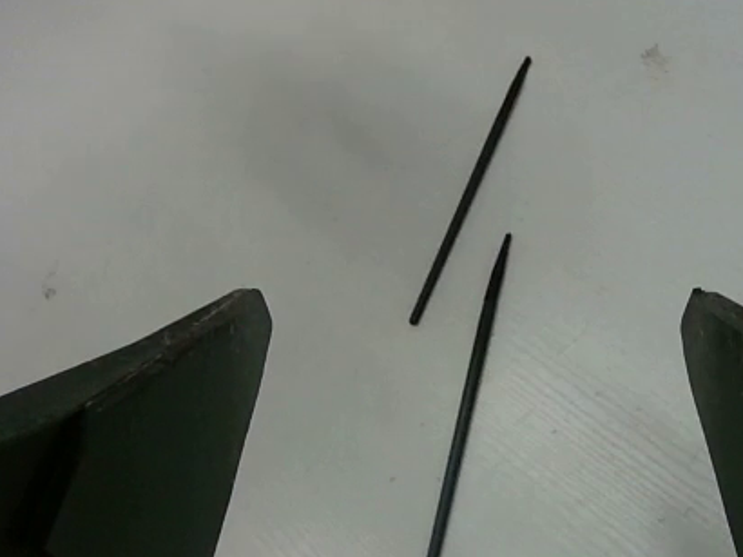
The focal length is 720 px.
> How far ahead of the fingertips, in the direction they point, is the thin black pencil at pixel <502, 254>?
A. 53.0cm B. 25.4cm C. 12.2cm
C
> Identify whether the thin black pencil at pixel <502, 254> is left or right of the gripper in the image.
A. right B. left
A
